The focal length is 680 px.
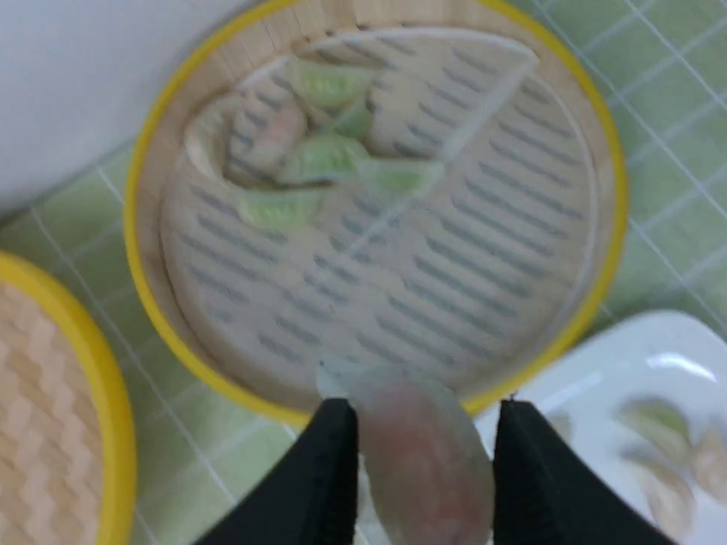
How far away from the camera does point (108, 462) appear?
1.049 feet

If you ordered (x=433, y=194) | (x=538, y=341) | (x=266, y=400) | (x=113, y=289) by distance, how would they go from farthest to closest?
(x=113, y=289), (x=433, y=194), (x=538, y=341), (x=266, y=400)

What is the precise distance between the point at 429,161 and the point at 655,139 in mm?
144

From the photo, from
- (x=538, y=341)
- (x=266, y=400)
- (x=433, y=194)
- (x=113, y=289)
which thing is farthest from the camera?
(x=113, y=289)

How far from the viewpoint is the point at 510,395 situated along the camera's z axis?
33.3 centimetres

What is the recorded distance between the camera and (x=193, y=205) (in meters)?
0.394

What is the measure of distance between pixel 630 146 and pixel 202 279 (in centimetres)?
26.7

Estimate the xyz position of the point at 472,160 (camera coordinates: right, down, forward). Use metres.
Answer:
(0.063, -0.065, 0.393)

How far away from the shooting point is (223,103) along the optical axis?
39.6 centimetres

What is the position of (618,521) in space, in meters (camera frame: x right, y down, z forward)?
(0.029, 0.028, 0.076)

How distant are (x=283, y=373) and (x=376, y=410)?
259mm

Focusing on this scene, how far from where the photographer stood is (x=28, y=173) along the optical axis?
417 mm

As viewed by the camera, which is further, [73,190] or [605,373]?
[73,190]

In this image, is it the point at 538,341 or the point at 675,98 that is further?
the point at 675,98

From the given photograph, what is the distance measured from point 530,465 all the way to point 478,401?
0.243 m

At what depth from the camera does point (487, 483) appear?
0.113 m

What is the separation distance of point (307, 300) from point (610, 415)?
182 millimetres

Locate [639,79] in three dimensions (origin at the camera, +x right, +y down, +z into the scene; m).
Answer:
(0.173, -0.121, 0.422)

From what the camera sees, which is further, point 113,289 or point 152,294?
point 113,289

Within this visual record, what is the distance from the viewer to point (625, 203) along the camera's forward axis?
33.8 cm

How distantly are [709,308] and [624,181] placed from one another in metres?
0.107

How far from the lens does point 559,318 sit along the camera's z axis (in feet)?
1.196

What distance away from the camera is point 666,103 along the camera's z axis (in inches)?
16.41
